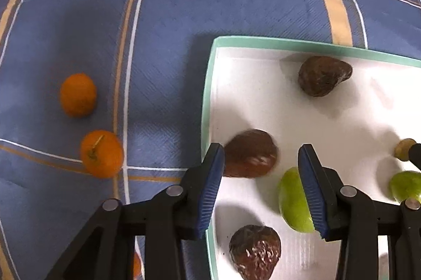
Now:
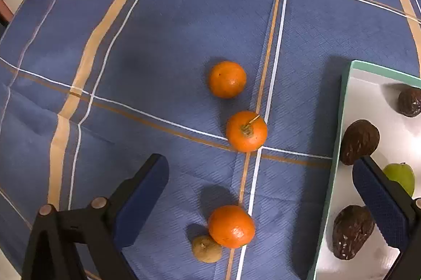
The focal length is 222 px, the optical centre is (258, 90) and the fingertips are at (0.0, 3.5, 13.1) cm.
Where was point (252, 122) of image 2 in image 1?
[95, 145]
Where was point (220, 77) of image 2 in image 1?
[64, 95]
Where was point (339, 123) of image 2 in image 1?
[205, 122]
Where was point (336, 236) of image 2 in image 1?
[235, 264]
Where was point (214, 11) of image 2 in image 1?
[71, 14]
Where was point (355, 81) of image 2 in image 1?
[231, 61]
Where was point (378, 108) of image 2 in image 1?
[270, 92]
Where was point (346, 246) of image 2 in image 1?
[249, 274]
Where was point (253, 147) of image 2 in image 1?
[108, 171]
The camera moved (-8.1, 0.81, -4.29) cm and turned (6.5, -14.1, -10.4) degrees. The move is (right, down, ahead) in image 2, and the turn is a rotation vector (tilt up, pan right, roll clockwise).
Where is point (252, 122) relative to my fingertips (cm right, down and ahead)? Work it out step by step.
Match in image 1: (95, 145)
Lens distortion: too large to triangulate
Depth: about 18.1 cm
Right of the camera = (x - centre x) * depth / focal length = (252 - 258) * 18.1 / 222 = -0.5 cm
Down from the camera = (y - centre y) * depth / focal length = (122 - 90) * 18.1 / 222 = 2.6 cm
Offset = (right, down, depth) - fingertips = (-0.5, 2.6, 18.1) - (0.0, 3.5, 13.1) = (-0.5, -0.9, 5.0) cm
Would closing now pinch that exact spot? no
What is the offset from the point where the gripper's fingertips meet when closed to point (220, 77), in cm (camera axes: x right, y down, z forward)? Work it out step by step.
Match in image 1: (64, 95)
Lens distortion: too large to triangulate
Depth: about 20.0 cm
Right of the camera = (x - centre x) * depth / focal length = (220 - 258) * 20.0 / 222 = -3.4 cm
Down from the camera = (y - centre y) * depth / focal length = (77 - 90) * 20.0 / 222 = -1.2 cm
Offset = (right, down, depth) - fingertips = (-3.4, -1.2, 20.0) - (0.0, 3.5, 13.1) = (-3.4, -4.7, 6.9) cm
Would closing now pinch that exact spot? no
